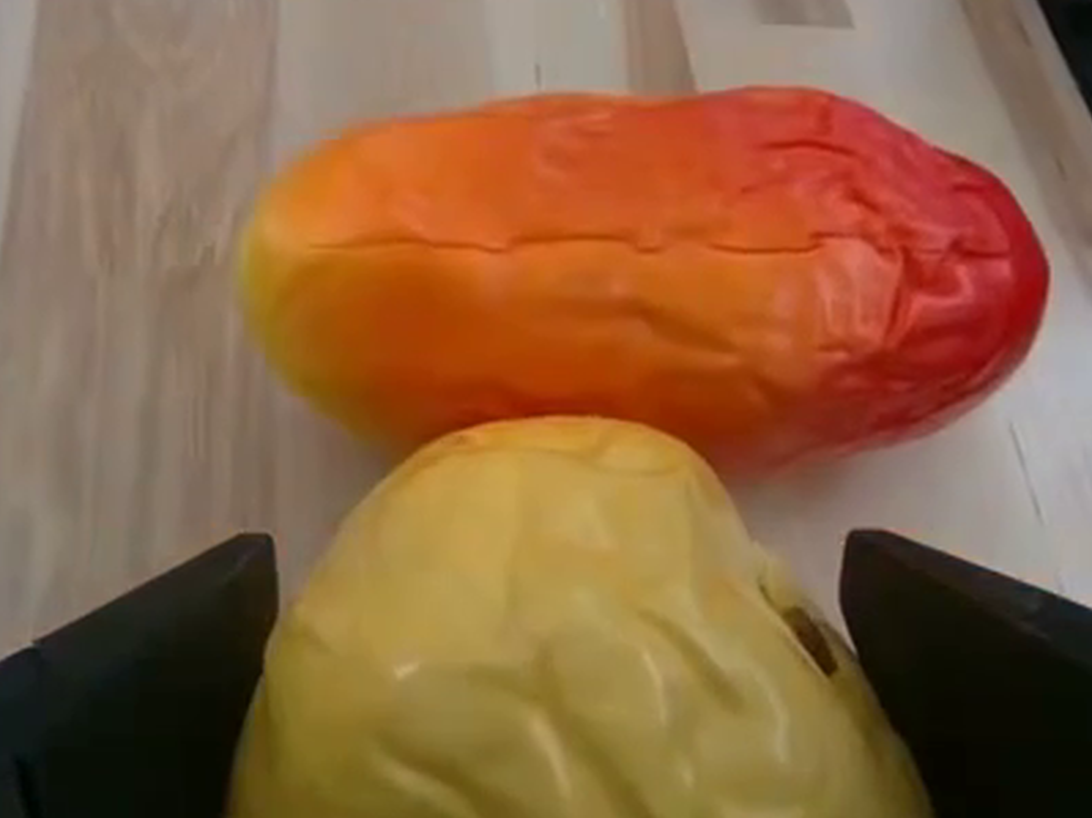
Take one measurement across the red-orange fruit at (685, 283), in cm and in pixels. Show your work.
Actual span ≈ 10.4 cm
Endpoints: (248, 304), (1047, 266)
Apparent span = √((1047 − 248)² + (304 − 266)²) = 800 px
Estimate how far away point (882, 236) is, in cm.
10.6
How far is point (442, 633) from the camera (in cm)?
7.5
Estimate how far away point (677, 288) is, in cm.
9.9
